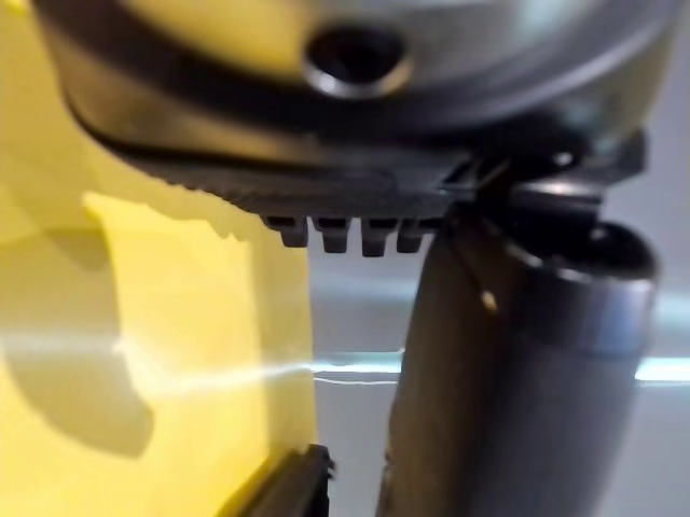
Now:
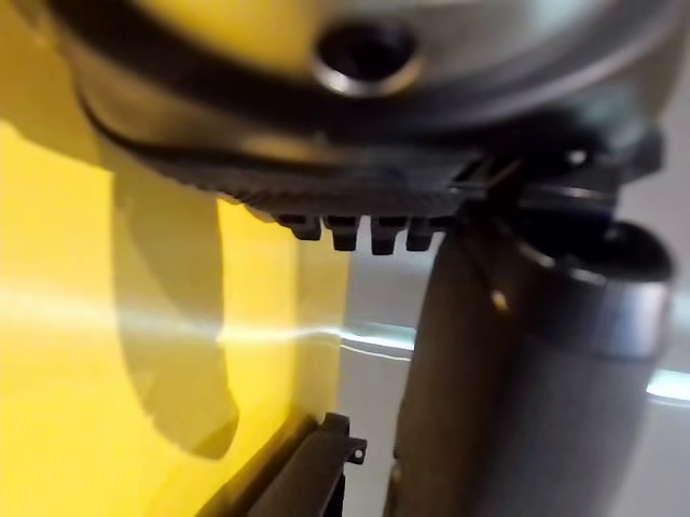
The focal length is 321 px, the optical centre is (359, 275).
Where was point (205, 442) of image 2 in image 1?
[213, 493]
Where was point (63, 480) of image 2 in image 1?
out of view
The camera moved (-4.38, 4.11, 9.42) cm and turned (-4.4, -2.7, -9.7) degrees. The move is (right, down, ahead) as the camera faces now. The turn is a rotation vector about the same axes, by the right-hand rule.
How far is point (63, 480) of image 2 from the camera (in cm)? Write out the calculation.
Match in image 1: out of view, so can't triangulate
Estimated depth ≈ 9.9 cm
